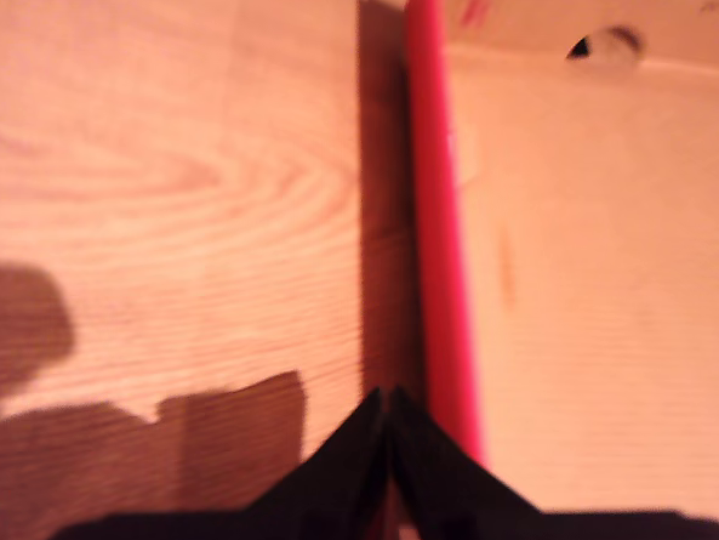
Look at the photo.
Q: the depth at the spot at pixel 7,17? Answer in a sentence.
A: I'd estimate 16.6 cm.
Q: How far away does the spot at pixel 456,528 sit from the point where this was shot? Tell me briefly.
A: About 6.4 cm from the camera.
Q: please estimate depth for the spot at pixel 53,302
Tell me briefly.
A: Roughly 14.7 cm from the viewpoint.
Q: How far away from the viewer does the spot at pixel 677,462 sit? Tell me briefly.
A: Looks like 20.9 cm.
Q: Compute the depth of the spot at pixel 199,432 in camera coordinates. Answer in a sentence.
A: That's 15.7 cm.
